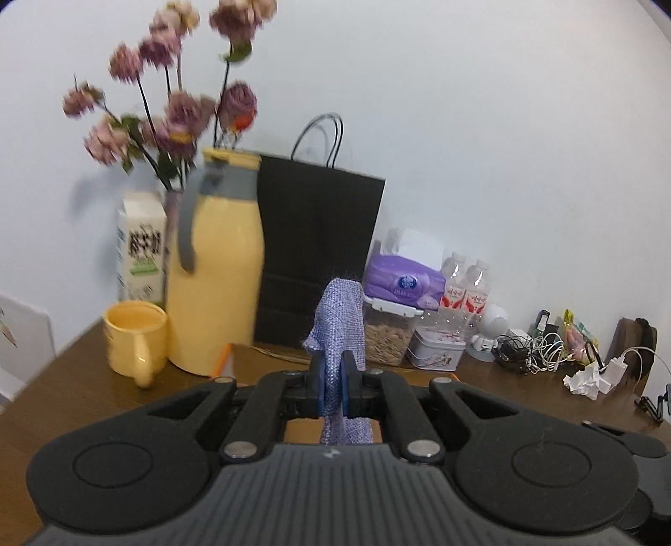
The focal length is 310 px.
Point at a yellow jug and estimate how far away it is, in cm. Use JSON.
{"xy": [217, 245], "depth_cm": 37.2}
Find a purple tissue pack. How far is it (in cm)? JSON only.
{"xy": [397, 279], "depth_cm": 53.1}
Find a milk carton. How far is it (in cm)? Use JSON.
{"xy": [141, 232], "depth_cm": 42.8}
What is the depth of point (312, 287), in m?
0.549
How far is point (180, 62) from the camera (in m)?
0.498
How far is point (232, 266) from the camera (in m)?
0.390
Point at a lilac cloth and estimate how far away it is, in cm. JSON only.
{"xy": [336, 332], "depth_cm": 15.0}
